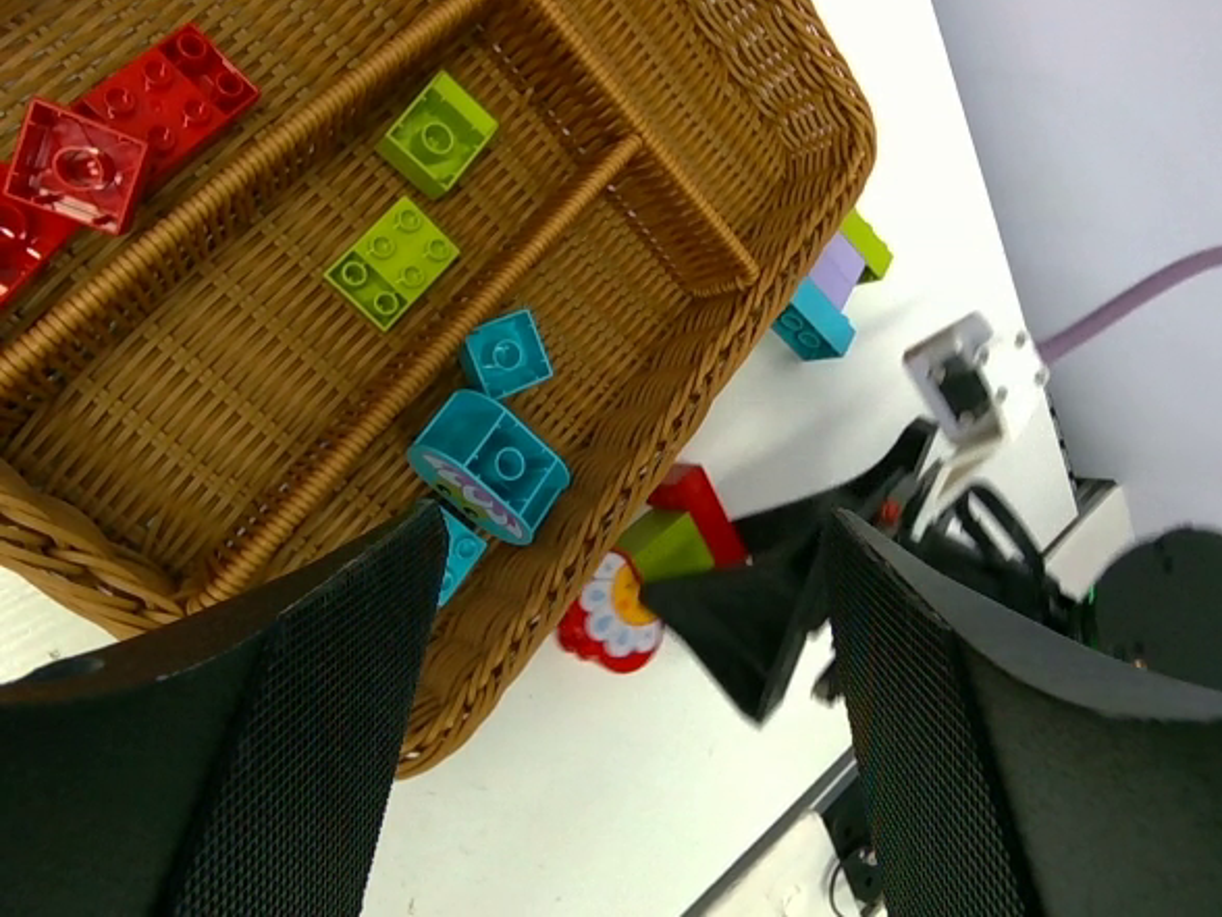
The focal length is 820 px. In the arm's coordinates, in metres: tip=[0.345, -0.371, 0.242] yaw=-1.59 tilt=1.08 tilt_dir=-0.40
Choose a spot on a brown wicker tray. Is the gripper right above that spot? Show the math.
Brown wicker tray: at (210, 423)
Where the gripper would land: (349, 499)
Offset right in the image ≈ -0.051 m
Offset up in the image ≈ 0.028 m
Image right, in the arm's axes = (cos(yaw), sin(yaw)) = (cos(-1.59), sin(-1.59)) = (-0.019, -1.000)
Image up, in the arm's axes = (-sin(yaw), cos(yaw)) = (1.000, -0.019)
Move = offset right * image right + offset up * image up = -0.051 * (-0.019, -1.000) + 0.028 * (1.000, -0.019) = (0.029, 0.050) m
New position = tip + move = (0.345, -0.371) + (0.029, 0.050) = (0.374, -0.321) m
Distance to move = sqrt(0.029^2 + 0.050^2) = 0.058 m
Lined up (within 0.02 m)? 0.058 >= 0.02, so no
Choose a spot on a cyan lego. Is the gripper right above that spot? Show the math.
Cyan lego: at (815, 329)
Where the gripper would land: (349, 499)
Offset right in the image ≈ 0.242 m
Offset up in the image ≈ 0.094 m
Image right, in the arm's axes = (cos(yaw), sin(yaw)) = (cos(-1.59), sin(-1.59)) = (-0.019, -1.000)
Image up, in the arm's axes = (-sin(yaw), cos(yaw)) = (1.000, -0.019)
Move = offset right * image right + offset up * image up = 0.242 * (-0.019, -1.000) + 0.094 * (1.000, -0.019) = (0.089, -0.244) m
New position = tip + move = (0.345, -0.371) + (0.089, -0.244) = (0.434, -0.615) m
Distance to move = sqrt(0.089^2 + (-0.244)^2) = 0.260 m
Lined up (within 0.02 m)? 0.260 >= 0.02, so no
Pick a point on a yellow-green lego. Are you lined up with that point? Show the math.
Yellow-green lego: at (404, 252)
Where the gripper would land: (349, 499)
Offset right in the image ≈ 0.013 m
Offset up in the image ≈ 0.099 m
Image right, in the arm's axes = (cos(yaw), sin(yaw)) = (cos(-1.59), sin(-1.59)) = (-0.019, -1.000)
Image up, in the arm's axes = (-sin(yaw), cos(yaw)) = (1.000, -0.019)
Move = offset right * image right + offset up * image up = 0.013 * (-0.019, -1.000) + 0.099 * (1.000, -0.019) = (0.099, -0.015) m
New position = tip + move = (0.345, -0.371) + (0.099, -0.015) = (0.444, -0.386) m
Distance to move = sqrt(0.099^2 + (-0.015)^2) = 0.100 m
Lined up (within 0.02 m)? 0.100 >= 0.02, so no
